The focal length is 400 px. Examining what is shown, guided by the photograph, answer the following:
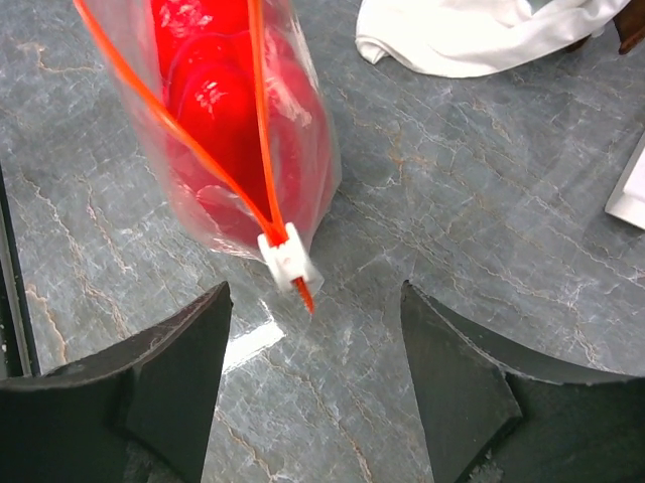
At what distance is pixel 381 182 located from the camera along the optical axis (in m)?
0.298

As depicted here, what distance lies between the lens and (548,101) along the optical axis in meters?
0.313

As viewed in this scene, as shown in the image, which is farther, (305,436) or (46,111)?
(46,111)

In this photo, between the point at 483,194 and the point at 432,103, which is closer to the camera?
the point at 483,194

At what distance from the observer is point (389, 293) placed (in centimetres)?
26.2

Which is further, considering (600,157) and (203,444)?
(600,157)

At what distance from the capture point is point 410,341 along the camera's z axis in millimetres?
134

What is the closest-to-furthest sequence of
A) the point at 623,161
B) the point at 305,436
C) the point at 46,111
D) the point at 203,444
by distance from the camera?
the point at 203,444 → the point at 305,436 → the point at 623,161 → the point at 46,111

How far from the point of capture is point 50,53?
410mm

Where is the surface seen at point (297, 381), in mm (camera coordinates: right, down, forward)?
(-14, 87, 245)

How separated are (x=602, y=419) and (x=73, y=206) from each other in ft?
1.203

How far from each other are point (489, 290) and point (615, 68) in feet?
0.743

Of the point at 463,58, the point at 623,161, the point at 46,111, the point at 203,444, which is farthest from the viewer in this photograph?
the point at 46,111

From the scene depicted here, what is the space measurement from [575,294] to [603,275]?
23 mm

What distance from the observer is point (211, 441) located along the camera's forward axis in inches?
9.28

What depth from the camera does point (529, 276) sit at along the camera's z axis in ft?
0.840

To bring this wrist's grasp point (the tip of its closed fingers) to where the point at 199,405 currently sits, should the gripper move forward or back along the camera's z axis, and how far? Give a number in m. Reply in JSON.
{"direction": "back", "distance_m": 0.040}

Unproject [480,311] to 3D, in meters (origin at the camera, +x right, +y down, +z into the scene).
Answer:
(0.102, 0.044, 0.250)

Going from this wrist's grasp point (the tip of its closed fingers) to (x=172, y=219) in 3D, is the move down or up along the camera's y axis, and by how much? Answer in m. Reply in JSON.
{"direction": "up", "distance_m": 0.038}

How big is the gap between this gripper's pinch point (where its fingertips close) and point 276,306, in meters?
0.123

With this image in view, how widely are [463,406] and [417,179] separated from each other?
0.751 ft

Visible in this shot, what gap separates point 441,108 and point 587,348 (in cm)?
20.4

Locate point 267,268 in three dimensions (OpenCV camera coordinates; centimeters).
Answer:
(-3.7, 1.8, 27.9)

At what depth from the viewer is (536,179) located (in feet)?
0.935

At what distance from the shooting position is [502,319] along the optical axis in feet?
0.809

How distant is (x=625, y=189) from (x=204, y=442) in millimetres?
285

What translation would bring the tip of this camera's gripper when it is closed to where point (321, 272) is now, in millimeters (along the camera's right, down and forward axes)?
(3, 0, 124)
